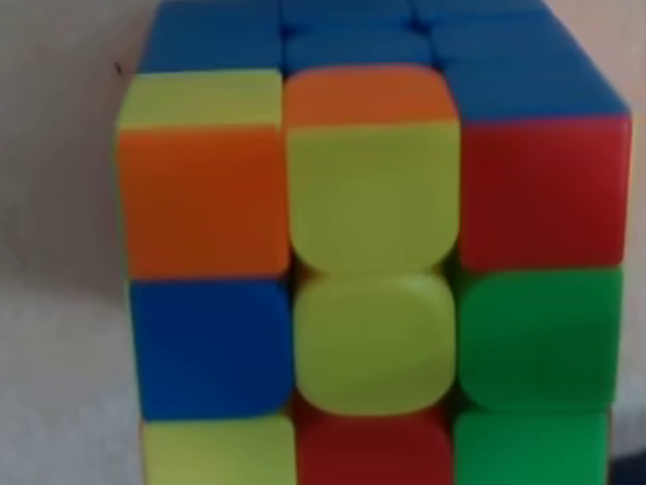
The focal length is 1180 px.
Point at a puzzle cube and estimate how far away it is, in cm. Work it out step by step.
Pixel: (419, 144)
Edge pixels: (130, 273), (620, 255)
Size in the image = sqrt((620 - 130)^2 + (273 - 255)^2) = 490 px
Actual size: about 5.2 cm
Distance from the camera = focal length * actual size / size in the image = 1180 * 5.2 / 490 = 12.5 cm
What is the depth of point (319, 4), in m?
0.169
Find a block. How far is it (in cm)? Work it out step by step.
Pixel: (212, 340)
Edge pixels: (136, 352), (291, 347)
Size in the image = sqrt((291 - 136)^2 + (352 - 347)^2) = 155 px
Actual size: about 1.7 cm
Distance from the camera = focal length * actual size / size in the image = 1180 * 1.7 / 155 = 12.9 cm
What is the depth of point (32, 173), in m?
0.188
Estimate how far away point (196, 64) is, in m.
0.143
